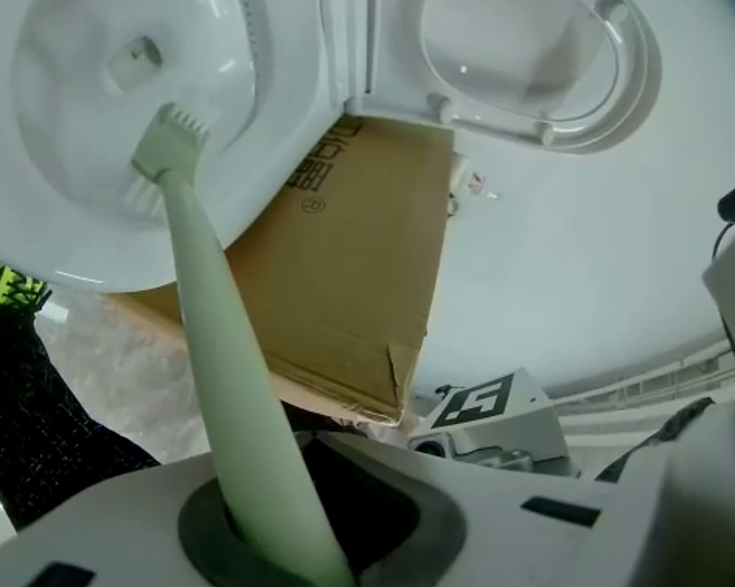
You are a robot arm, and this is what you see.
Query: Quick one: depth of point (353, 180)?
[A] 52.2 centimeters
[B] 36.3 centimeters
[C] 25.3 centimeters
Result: B
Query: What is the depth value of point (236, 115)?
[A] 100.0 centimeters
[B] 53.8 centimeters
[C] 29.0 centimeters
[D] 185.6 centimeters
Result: C
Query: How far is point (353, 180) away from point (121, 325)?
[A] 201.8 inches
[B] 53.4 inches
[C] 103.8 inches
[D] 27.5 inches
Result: D
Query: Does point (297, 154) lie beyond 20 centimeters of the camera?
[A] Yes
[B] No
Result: A
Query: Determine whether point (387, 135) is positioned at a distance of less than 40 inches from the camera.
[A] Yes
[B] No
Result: A
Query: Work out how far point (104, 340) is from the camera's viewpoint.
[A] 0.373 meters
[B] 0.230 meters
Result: A
